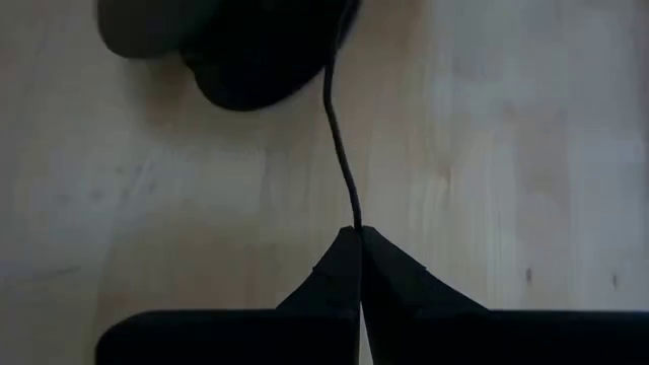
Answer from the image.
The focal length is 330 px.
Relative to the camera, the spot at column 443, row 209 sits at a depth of 153 mm.
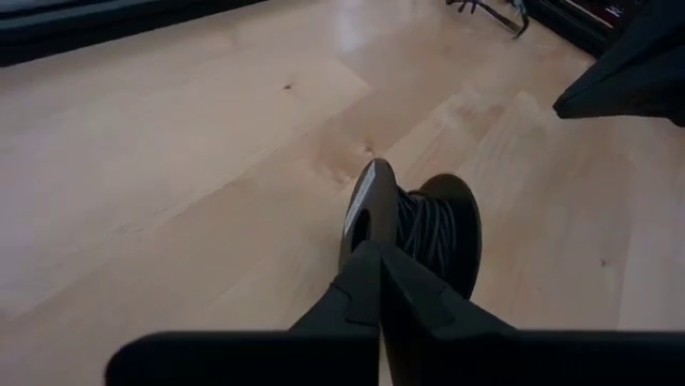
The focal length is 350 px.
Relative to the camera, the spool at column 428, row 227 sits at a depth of 145 mm.
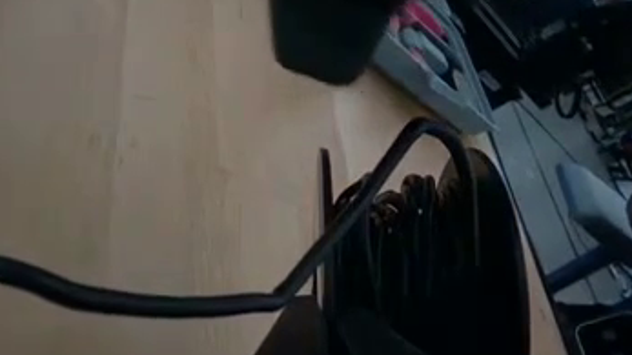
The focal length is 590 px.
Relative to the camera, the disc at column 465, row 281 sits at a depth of 127 mm.
